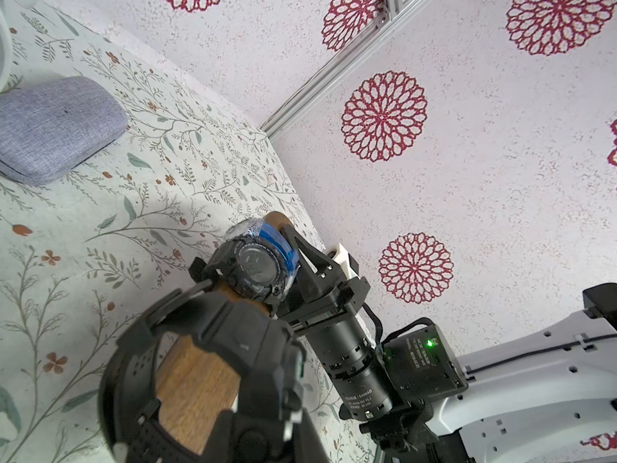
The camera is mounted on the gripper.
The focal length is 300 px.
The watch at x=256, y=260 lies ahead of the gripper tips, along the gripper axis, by 14.4 centimeters.
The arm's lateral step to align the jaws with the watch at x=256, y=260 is 1.1 centimeters to the left.
